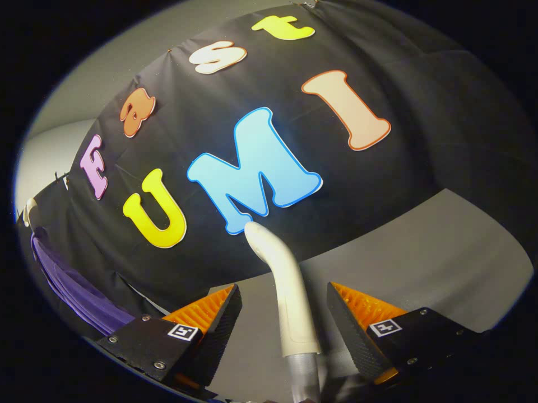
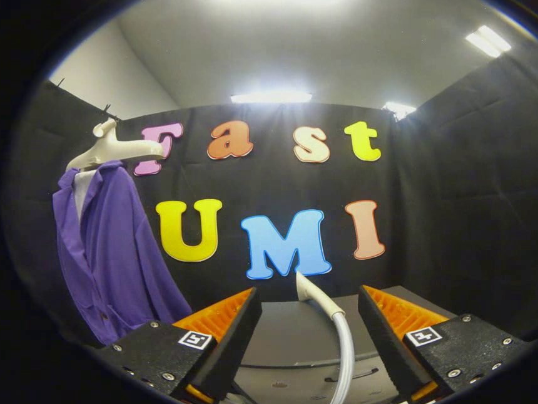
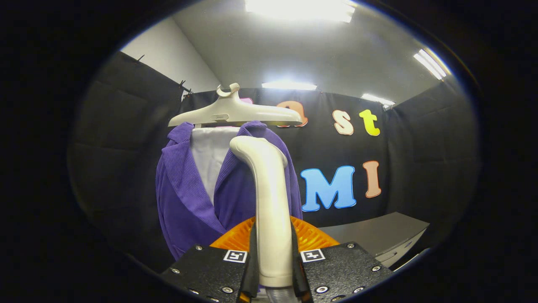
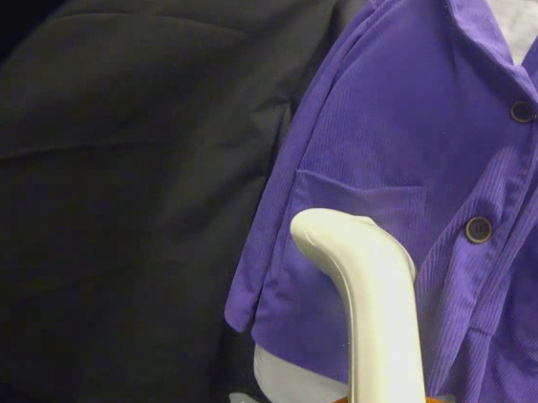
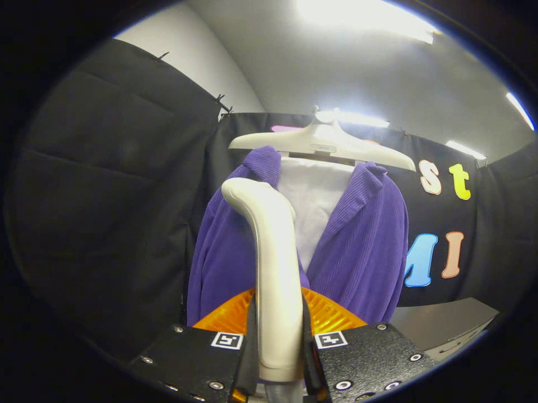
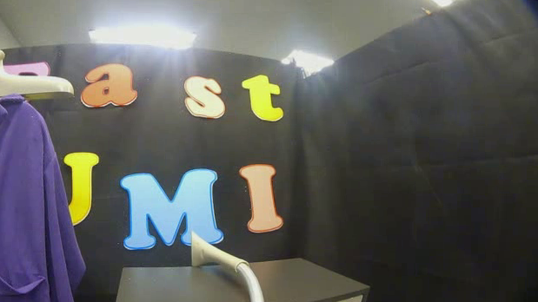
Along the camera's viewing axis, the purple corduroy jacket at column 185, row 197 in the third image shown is 22.3 cm out.
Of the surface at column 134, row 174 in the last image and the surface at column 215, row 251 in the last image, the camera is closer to the surface at column 215, row 251 in the last image.
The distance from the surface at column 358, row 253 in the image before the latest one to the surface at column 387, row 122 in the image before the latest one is 314.5 cm.
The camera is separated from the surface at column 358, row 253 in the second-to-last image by 23.9 cm.
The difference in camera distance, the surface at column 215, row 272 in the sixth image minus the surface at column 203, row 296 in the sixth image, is 15.2 cm.
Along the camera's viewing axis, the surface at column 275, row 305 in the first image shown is 23.9 cm out.
